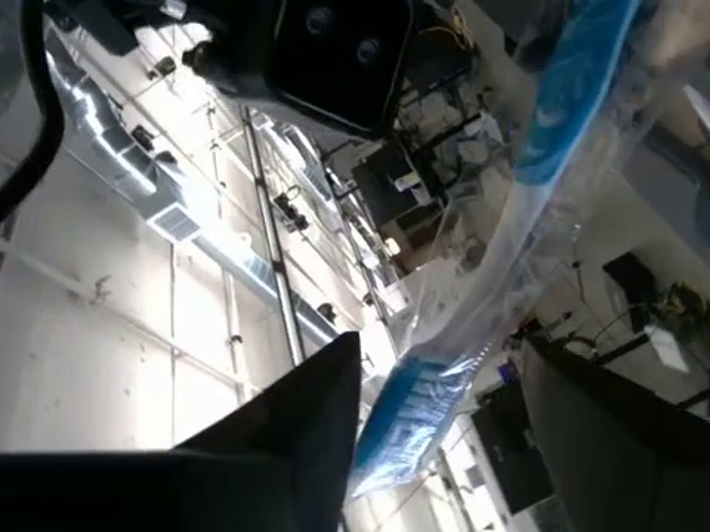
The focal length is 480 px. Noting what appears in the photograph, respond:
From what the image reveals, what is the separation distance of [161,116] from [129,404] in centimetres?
277.0

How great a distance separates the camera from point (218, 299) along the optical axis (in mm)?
4162

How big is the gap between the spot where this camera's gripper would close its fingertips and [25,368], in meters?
2.969

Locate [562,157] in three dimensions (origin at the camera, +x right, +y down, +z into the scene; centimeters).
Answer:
(3.6, -1.9, 7.9)

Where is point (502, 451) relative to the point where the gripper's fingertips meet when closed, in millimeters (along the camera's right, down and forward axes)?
(907, 1149, 2816)

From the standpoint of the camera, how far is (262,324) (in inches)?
173.78

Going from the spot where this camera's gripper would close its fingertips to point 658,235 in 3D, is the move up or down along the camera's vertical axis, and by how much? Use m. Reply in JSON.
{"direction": "up", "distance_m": 0.198}

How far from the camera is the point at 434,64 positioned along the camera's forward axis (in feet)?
12.950

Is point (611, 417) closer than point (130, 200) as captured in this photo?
Yes

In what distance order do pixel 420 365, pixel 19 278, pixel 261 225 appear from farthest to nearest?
pixel 261 225 → pixel 19 278 → pixel 420 365

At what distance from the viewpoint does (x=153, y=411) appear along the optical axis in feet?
9.850

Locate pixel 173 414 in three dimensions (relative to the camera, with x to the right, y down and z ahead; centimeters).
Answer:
(-113.3, 93.9, 311.6)

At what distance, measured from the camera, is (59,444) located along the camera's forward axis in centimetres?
243.8

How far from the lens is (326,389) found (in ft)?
0.255

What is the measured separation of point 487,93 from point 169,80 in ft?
9.936

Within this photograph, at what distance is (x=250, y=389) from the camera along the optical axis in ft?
12.512

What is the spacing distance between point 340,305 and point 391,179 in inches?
66.20

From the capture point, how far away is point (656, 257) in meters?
2.777

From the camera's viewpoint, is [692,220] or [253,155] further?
[253,155]

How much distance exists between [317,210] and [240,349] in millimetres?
2054

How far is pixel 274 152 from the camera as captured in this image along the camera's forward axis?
17.637 feet

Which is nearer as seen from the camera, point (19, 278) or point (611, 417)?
point (611, 417)

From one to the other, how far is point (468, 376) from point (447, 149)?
4355mm

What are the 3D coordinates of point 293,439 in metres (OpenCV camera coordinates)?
(-0.008, 0.023, 0.063)

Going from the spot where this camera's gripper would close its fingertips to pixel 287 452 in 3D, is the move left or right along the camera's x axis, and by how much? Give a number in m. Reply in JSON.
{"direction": "left", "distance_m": 0.029}

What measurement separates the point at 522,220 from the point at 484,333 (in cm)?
2.3

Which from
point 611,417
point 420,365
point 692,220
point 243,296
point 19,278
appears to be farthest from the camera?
point 243,296
